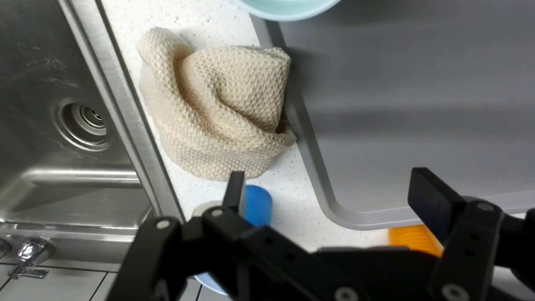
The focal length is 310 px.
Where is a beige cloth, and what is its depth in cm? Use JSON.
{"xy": [212, 89], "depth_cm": 27.7}
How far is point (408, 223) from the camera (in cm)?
39.7
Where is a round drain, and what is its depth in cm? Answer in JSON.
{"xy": [78, 121], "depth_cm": 60.2}
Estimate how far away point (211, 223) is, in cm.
10.7
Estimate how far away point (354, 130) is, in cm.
34.4
